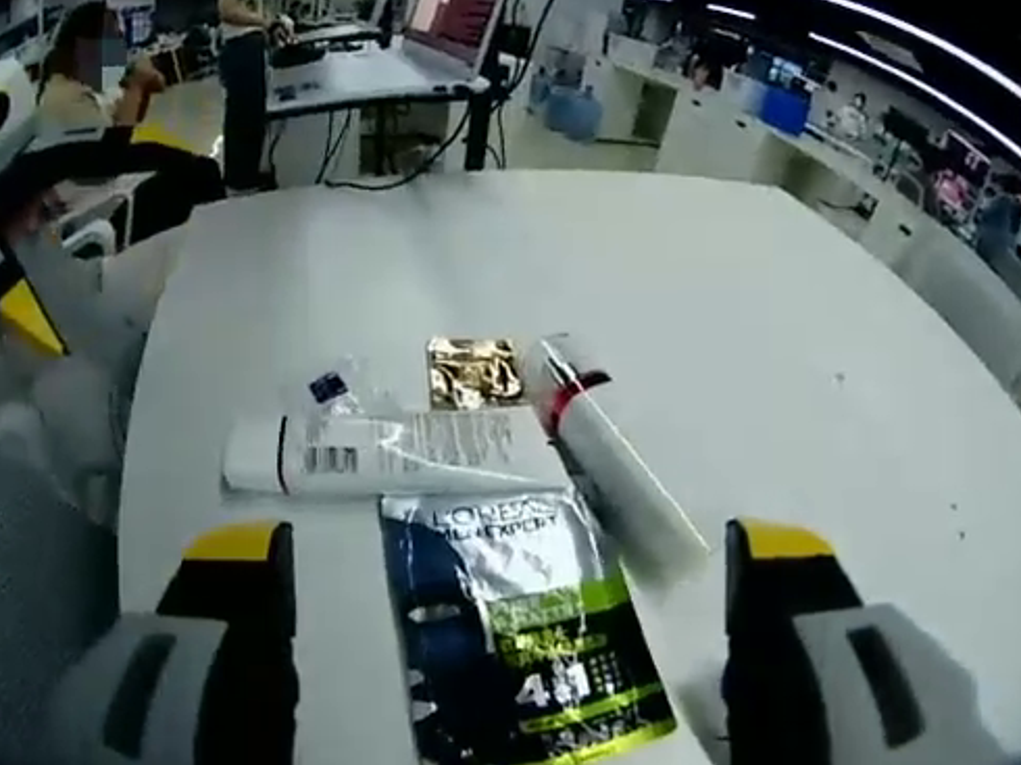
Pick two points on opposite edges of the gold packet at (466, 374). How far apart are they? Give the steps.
Real span ~ 6.3 cm
Opposite edges: (428, 374), (519, 374)
Apparent span = 519 - 428 = 91 px
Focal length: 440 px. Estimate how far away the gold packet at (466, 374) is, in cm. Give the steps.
Depth = focal length * real span / apparent span = 440 * 6.3 / 91 = 30.5 cm
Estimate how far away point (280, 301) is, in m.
0.324
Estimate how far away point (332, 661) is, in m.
0.145
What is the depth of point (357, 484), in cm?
20.3
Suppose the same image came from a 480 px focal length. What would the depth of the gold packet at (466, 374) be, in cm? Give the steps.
Depth = focal length * real span / apparent span = 480 * 6.3 / 91 = 33.2 cm
